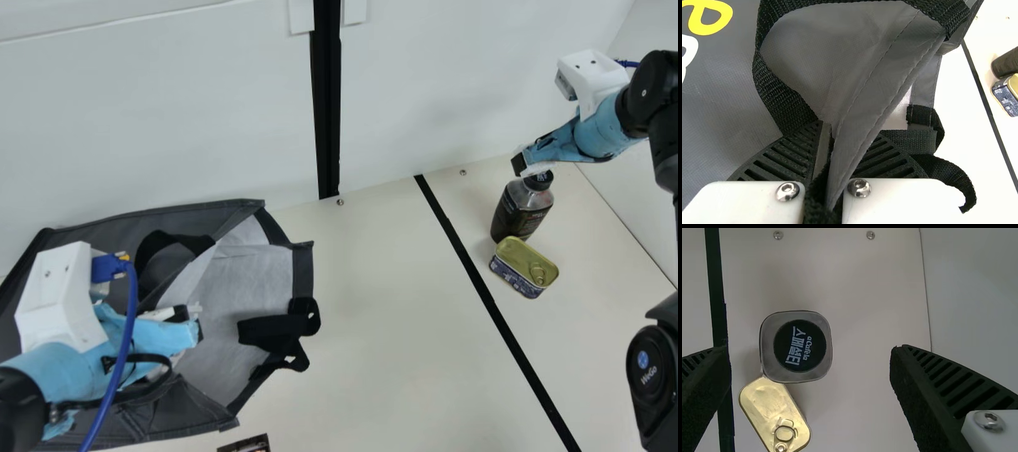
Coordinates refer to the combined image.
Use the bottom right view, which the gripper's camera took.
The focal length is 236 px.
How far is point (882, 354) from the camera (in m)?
0.354
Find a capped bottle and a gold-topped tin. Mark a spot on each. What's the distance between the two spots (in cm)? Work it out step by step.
Capped bottle: at (795, 347), depth: about 16.8 cm
Gold-topped tin: at (774, 417), depth: about 27.6 cm
Offset in the image plane: about 9.7 cm
Depth offset = 27.6 - 16.8 = 10.8 cm
Straight-line distance = sqrt(offset in the image plane^2 + depth offset^2) = sqrt(9.7^2 + 10.8^2) = 14.5 cm
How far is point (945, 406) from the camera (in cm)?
7.2
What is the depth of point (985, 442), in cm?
5.6
